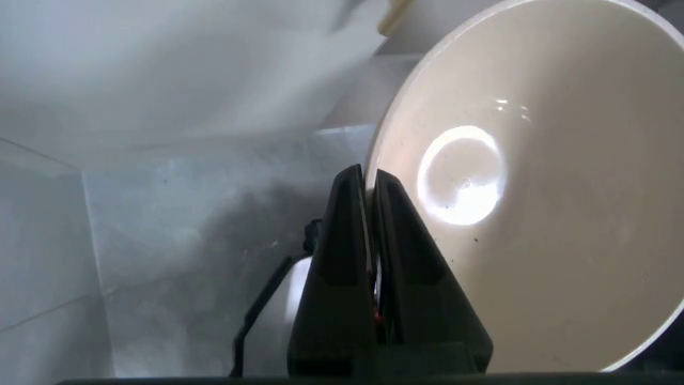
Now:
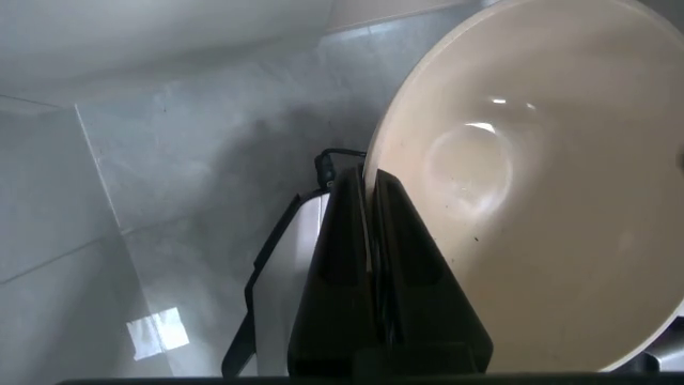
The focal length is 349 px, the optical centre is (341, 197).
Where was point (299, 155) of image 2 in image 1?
[281, 227]
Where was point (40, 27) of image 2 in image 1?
[126, 113]
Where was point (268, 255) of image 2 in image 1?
[262, 309]
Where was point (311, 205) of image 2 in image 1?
[302, 265]
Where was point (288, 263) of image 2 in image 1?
[280, 316]
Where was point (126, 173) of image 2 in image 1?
[119, 235]
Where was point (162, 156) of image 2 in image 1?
[156, 221]
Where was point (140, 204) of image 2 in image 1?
[127, 265]
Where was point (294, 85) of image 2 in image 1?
[281, 167]
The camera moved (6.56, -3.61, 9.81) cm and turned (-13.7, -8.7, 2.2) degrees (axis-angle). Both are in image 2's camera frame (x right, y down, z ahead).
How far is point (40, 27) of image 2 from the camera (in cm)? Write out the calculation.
Same point in image 1: (126, 113)
Lens distortion: small
With the camera's turn undone = (126, 113) rotated by (13.7, 8.7, -2.2) degrees = (174, 36)
Disparity in x = 174 - 40 = 134 px
Pixels from centre = 174 - 341 = -167 px
Depth = (focal length * move right - pixels from centre * move ahead) / disparity = (349 * 6.56 - (-167) * 9.81) / 134 = (2289.44 - (-1638.27)) / 134 = 3927.71 / 134 = 29.3 cm
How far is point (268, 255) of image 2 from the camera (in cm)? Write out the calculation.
Same point in image 1: (262, 309)
Lens distortion: small
With the camera's turn undone = (262, 309) rotated by (13.7, 8.7, -2.2) degrees = (321, 222)
Disparity in x = 321 - 268 = 53 px
Pixels from centre = 321 - 341 = -20 px
Depth = (focal length * move right - pixels from centre * move ahead) / disparity = (349 * 6.56 - (-20) * 9.81) / 53 = (2289.44 - (-196.2)) / 53 = 2485.64 / 53 = 46.9 cm
